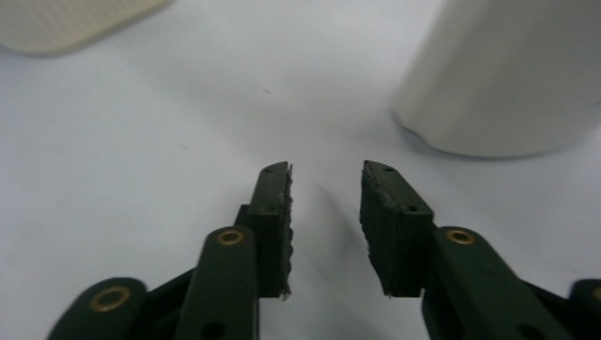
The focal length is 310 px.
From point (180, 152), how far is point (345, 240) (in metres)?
0.08

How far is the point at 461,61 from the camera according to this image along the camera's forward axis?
0.10 metres

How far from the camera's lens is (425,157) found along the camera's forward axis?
0.14 meters

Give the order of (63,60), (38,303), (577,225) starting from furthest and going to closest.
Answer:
(63,60) → (577,225) → (38,303)

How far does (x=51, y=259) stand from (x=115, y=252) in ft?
0.07

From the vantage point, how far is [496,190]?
130mm

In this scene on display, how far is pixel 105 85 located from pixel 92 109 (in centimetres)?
1.4

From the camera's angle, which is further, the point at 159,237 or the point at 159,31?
the point at 159,31

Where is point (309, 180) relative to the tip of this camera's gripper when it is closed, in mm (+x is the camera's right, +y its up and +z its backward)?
(-5, 2, -17)

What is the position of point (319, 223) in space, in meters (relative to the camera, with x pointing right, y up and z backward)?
(0.008, -0.021, -0.121)

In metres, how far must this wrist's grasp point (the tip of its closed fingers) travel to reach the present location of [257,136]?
0.04

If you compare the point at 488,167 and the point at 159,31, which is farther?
the point at 159,31

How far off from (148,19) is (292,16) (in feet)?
0.26

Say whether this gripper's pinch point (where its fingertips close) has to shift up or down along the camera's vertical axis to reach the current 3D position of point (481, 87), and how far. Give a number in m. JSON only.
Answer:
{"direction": "up", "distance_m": 0.035}

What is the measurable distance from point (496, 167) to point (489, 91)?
0.04 meters

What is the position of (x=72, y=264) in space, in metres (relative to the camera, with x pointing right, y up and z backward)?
(-0.082, -0.034, -0.111)

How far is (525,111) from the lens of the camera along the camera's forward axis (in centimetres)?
11.4

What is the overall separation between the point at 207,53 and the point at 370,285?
134mm

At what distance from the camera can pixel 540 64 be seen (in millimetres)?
97

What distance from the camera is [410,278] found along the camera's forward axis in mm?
73

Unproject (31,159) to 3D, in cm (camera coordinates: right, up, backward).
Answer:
(-11.3, 0.4, -12.8)

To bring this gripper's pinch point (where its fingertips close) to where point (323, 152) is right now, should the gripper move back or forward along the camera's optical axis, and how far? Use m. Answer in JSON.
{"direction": "forward", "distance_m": 0.023}

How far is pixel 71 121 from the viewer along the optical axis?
13.7cm

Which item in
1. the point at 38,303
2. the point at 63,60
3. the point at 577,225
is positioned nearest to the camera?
the point at 38,303

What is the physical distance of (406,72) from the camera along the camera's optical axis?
157 mm

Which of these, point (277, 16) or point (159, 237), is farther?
point (277, 16)

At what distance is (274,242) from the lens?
0.07m
